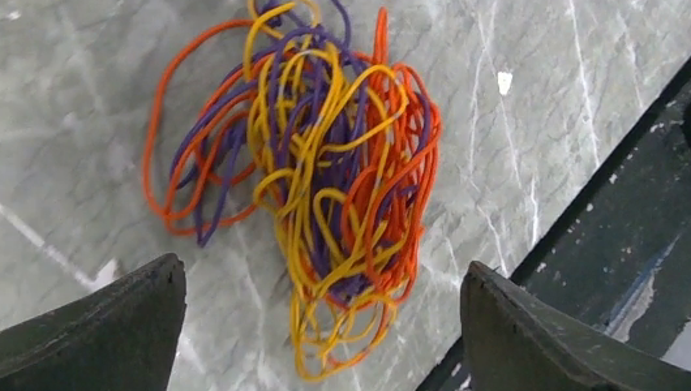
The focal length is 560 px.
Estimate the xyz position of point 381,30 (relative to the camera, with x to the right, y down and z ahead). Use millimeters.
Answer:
(13, -59, 202)

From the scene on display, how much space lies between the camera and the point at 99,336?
0.096 metres

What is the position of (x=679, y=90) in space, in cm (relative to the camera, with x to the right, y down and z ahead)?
(18.0, -5.6, 30.1)

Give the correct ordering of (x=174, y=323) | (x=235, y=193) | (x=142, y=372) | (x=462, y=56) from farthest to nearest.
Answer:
(x=462, y=56)
(x=235, y=193)
(x=174, y=323)
(x=142, y=372)

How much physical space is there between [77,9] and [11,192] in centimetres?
5.8

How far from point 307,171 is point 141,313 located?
6.9 cm

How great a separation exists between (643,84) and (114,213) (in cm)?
25.8

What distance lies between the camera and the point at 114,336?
4.00 inches

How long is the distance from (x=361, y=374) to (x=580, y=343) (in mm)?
155

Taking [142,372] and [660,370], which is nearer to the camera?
[660,370]

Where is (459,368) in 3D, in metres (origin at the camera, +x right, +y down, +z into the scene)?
(0.052, 0.079, 0.255)

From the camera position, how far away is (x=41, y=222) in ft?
0.561

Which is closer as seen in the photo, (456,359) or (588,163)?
(456,359)

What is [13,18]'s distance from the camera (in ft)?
0.528

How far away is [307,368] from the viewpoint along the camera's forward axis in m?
0.220

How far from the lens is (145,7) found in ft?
0.578

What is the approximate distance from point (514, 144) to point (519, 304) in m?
0.157

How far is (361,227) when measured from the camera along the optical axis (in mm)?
165

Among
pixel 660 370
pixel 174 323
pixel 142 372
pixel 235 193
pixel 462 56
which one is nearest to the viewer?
pixel 660 370

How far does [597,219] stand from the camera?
0.283m

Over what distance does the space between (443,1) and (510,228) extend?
10.5cm

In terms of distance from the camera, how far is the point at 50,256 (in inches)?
6.83

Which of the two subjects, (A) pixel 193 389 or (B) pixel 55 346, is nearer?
(B) pixel 55 346
